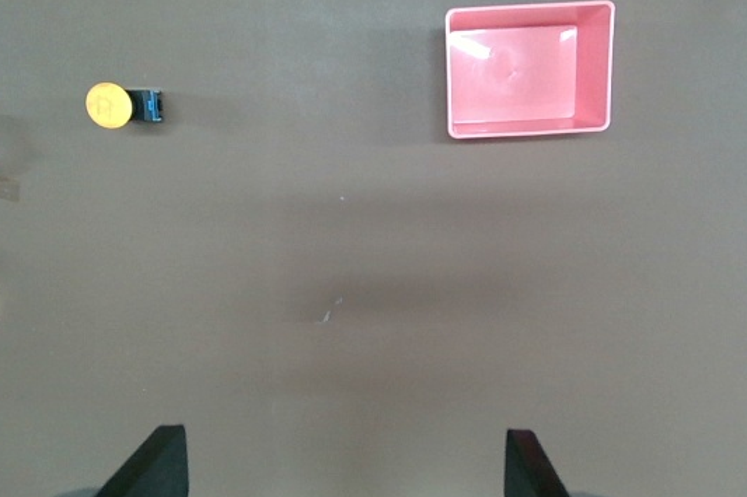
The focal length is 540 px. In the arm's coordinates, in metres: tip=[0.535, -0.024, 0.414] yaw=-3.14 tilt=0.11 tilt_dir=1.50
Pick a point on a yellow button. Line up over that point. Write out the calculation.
Yellow button: at (108, 102)
Going straight down, the gripper lands at: (376, 211)
Error right in the image ≈ -0.230 m
Error up in the image ≈ 0.112 m
Image right, in the arm's axes = (cos(yaw), sin(yaw)) = (cos(-3.14), sin(-3.14)) = (-1.000, -0.002)
Image up, in the arm's axes = (-sin(yaw), cos(yaw)) = (0.002, -1.000)
Move = error right · image right + error up · image up = -0.230 · (-1.000, -0.002) + 0.112 · (0.002, -1.000) = (0.230, -0.112) m
Goal = tip + move = (0.535, -0.024) + (0.230, -0.112) = (0.765, -0.136) m
Length of the move = √(0.230² + (-0.112)²) = 0.256 m
Already lined up (within 0.02 m)? 0.256 ≥ 0.02, so no
